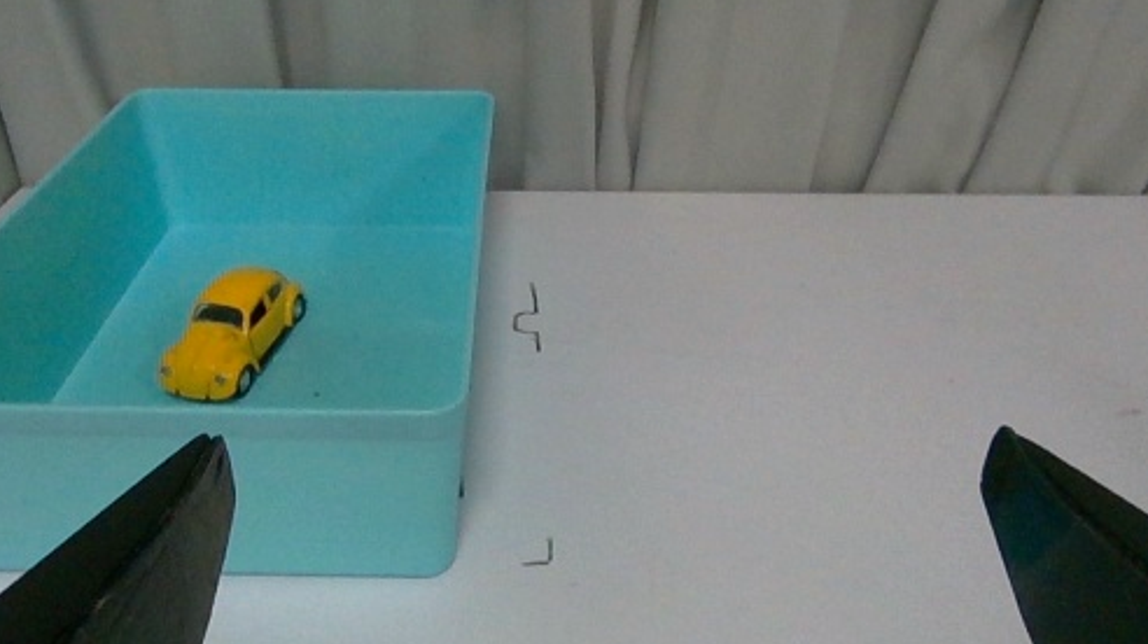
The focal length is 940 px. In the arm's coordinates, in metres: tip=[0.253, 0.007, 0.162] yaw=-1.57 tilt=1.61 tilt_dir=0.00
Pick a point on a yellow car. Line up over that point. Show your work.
Yellow car: at (234, 334)
Going straight down, the gripper lands: below the image
Error right in the image ~ -0.142 m
Error up in the image ~ 0.317 m
Image right, in the arm's axes = (cos(yaw), sin(yaw)) = (cos(-1.57), sin(-1.57)) = (0.001, -1.000)
Image up, in the arm's axes = (-sin(yaw), cos(yaw)) = (1.000, 0.001)
Move = error right * image right + error up * image up = -0.142 * (0.001, -1.000) + 0.317 * (1.000, 0.001) = (0.317, 0.142) m
Target = tip + move = (0.253, 0.007) + (0.317, 0.142) = (0.570, 0.149) m
Distance to move = sqrt(0.317**2 + 0.142**2) = 0.347 m
Lined up to begin with (within 0.02 m)? 0.347 >= 0.02, so no
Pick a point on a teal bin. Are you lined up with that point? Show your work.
Teal bin: at (337, 495)
Going straight down, the gripper lands: below the image
Error right in the image ~ -0.071 m
Error up in the image ~ 0.193 m
Image right, in the arm's axes = (cos(yaw), sin(yaw)) = (cos(-1.57), sin(-1.57)) = (0.001, -1.000)
Image up, in the arm's axes = (-sin(yaw), cos(yaw)) = (1.000, 0.001)
Move = error right * image right + error up * image up = -0.071 * (0.001, -1.000) + 0.193 * (1.000, 0.001) = (0.193, 0.071) m
Target = tip + move = (0.253, 0.007) + (0.193, 0.071) = (0.446, 0.078) m
Distance to move = sqrt(0.193**2 + 0.071**2) = 0.206 m
Lined up (within 0.02 m)? 0.206 >= 0.02, so no
